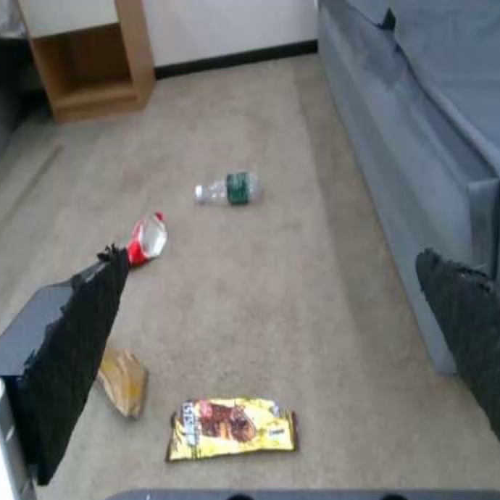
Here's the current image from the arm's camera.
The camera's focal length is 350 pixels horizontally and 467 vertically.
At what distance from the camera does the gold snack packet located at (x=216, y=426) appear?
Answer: 55.9 cm
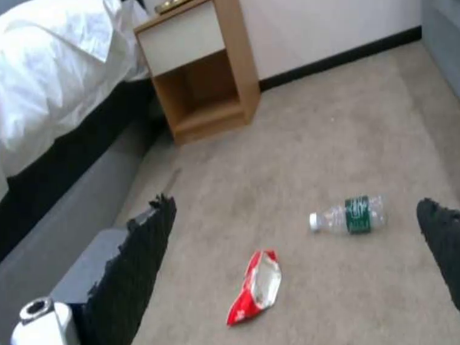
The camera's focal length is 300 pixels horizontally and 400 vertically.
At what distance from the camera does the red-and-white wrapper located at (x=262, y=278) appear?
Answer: 66.2 cm
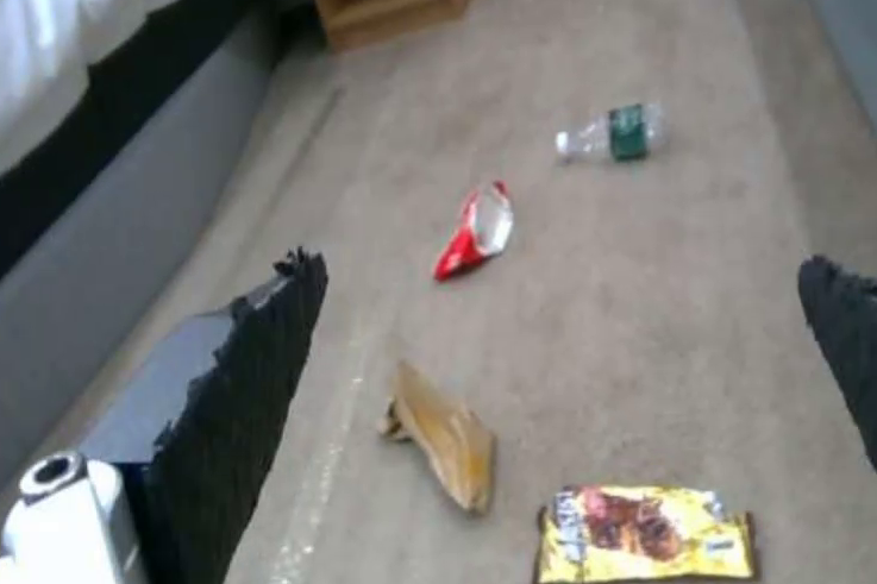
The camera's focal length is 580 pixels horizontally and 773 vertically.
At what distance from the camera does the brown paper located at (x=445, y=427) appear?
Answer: 64.1 cm
